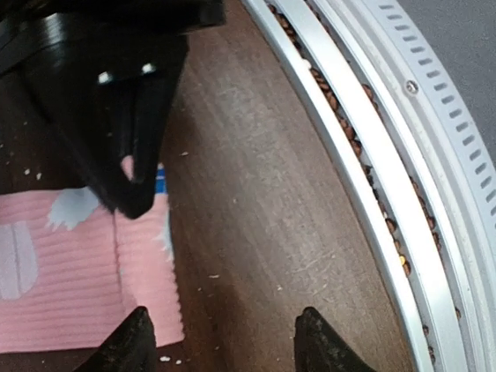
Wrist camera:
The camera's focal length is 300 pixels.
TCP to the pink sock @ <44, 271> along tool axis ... 3.4 centimetres
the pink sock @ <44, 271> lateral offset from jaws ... Left: 9.6 centimetres
